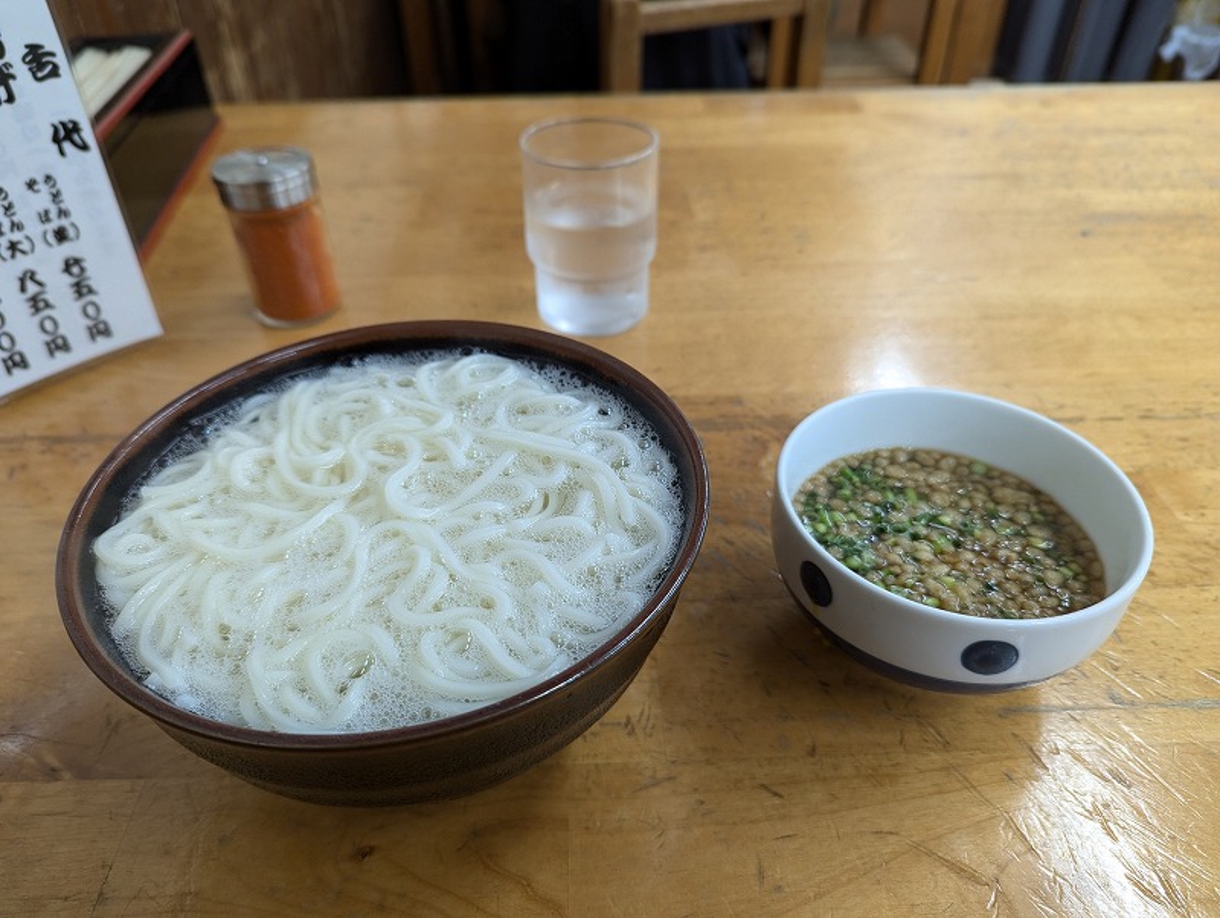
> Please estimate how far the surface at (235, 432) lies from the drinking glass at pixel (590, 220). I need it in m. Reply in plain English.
Going straight from the surface at (235, 432) to the drinking glass at pixel (590, 220) covers 0.234 m.
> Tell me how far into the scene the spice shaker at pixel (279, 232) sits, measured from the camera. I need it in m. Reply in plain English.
The camera depth at the spice shaker at pixel (279, 232) is 0.584 m.
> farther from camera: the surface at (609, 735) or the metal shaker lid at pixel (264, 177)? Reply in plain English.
Out of the surface at (609, 735) and the metal shaker lid at pixel (264, 177), the one further from the camera is the metal shaker lid at pixel (264, 177).
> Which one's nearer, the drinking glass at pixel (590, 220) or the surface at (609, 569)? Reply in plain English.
Weighing the drinking glass at pixel (590, 220) against the surface at (609, 569) for camera distance, the nearer is the surface at (609, 569).
